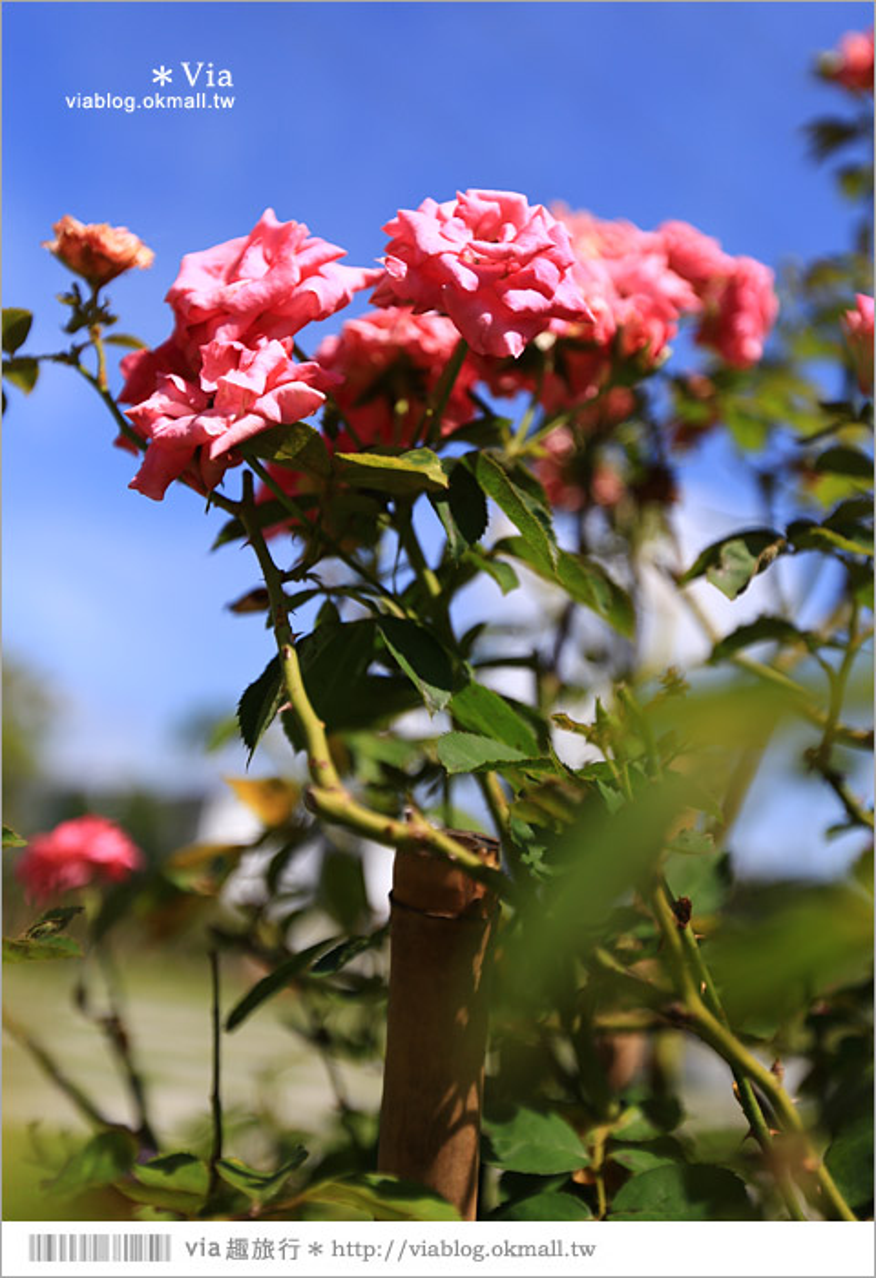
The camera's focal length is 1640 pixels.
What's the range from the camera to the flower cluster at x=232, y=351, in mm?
694 millimeters.

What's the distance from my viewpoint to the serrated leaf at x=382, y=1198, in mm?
682 millimeters.

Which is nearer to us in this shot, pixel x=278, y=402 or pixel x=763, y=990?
Pixel x=763, y=990.

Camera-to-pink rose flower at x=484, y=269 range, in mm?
716 millimeters.

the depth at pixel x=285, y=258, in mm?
720 millimeters.

